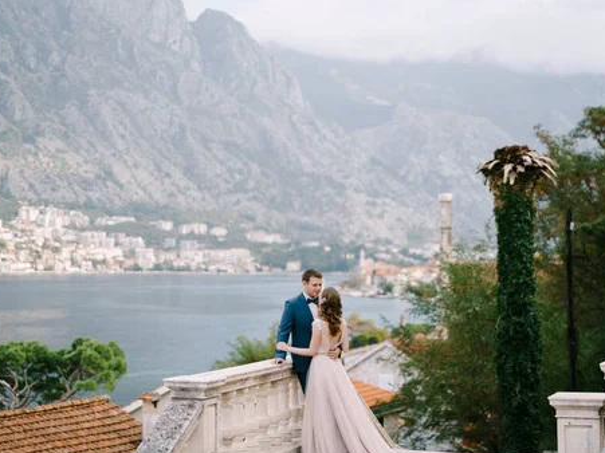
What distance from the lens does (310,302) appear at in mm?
8691

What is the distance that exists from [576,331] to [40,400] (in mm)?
39515

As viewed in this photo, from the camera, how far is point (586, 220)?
29.4 m

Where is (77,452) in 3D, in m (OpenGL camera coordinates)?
(-6.09, -6.11, -24.09)

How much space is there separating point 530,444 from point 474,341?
706cm

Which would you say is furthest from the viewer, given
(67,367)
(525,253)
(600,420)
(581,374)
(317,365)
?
(67,367)

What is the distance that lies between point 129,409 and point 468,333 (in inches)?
931

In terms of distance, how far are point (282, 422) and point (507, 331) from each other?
44.3 ft

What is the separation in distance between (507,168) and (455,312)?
9115mm

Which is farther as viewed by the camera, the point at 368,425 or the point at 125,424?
the point at 125,424

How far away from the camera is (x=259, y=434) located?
8032 millimetres

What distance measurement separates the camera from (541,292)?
28.4m

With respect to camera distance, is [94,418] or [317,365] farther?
[94,418]

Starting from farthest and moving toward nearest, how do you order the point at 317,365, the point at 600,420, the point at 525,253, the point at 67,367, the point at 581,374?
the point at 67,367, the point at 581,374, the point at 525,253, the point at 317,365, the point at 600,420

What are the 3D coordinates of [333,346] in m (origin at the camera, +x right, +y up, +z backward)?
(0.29, -1.14, -8.38)

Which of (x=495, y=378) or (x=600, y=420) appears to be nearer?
(x=600, y=420)

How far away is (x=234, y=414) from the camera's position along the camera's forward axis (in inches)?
300

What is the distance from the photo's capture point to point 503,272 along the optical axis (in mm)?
20988

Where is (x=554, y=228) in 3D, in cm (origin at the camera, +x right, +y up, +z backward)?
(890, -7, -3113)

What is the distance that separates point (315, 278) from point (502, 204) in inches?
511

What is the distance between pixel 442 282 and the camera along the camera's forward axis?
30944 mm

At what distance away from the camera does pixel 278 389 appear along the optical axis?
8458 millimetres

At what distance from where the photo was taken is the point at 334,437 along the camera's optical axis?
8.36m
